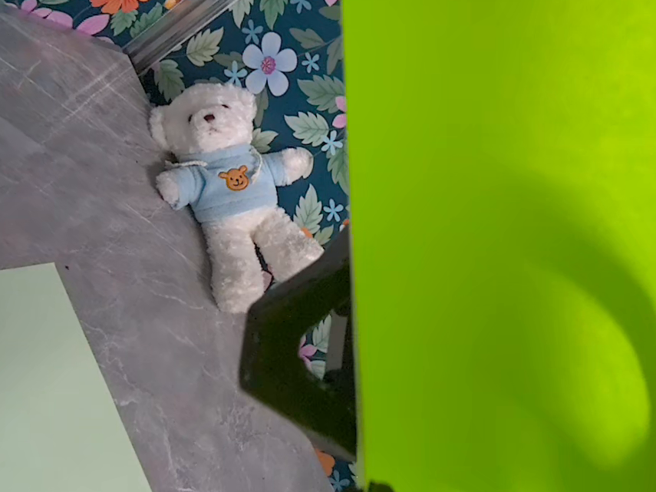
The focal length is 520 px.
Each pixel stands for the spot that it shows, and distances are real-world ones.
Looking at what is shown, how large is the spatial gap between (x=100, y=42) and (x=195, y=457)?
542 mm

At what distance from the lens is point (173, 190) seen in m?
0.709

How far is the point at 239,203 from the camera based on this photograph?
730 mm

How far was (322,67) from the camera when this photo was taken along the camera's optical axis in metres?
0.763

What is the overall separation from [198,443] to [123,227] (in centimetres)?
24.4

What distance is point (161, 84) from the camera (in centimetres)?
86.5

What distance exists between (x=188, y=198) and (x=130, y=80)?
7.71 inches

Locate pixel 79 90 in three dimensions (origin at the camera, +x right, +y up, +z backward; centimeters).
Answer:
(-30.4, 18.1, -66.0)

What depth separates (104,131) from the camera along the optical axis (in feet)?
2.200

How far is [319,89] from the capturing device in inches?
30.34

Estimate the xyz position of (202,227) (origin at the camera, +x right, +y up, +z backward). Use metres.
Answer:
(-0.177, 0.026, -0.759)

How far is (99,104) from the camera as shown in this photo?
68.1cm

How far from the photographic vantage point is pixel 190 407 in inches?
23.27

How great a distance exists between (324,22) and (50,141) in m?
0.396

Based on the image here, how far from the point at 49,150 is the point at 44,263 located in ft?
0.446

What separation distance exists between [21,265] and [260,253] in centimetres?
34.9

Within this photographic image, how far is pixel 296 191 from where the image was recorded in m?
0.806

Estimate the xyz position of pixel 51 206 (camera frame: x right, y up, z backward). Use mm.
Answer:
(-277, 40, -549)
